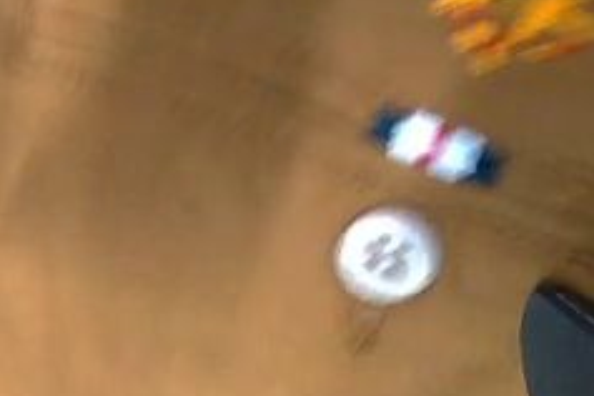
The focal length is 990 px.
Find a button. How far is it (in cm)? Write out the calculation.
Pixel: (387, 254)
Edge pixels: (353, 224), (420, 291)
Apparent size = √((420 − 353)² + (291 − 224)²) = 95 px
Real size ≈ 1.6 cm
Distance from the camera = focal length × real size ÷ apparent size = 990 × 1.6 ÷ 95 = 16.7 cm
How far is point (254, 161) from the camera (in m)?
0.163
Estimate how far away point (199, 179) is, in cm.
16.8
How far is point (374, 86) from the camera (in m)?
0.148
